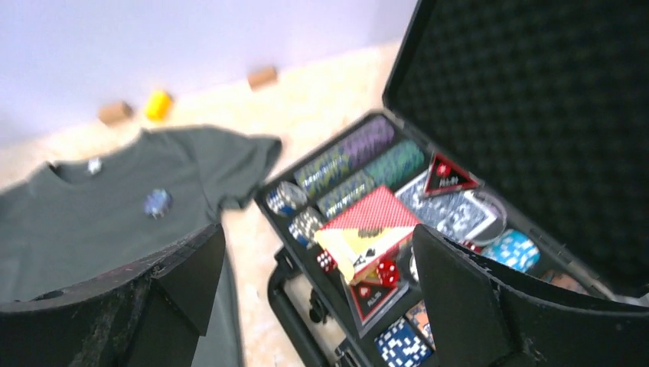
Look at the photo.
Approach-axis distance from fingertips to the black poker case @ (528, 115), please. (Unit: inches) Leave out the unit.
6.6

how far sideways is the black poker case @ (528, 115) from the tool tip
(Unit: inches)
7.7 to the right

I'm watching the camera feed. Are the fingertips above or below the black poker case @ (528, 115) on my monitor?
below

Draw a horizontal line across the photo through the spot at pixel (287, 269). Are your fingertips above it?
yes

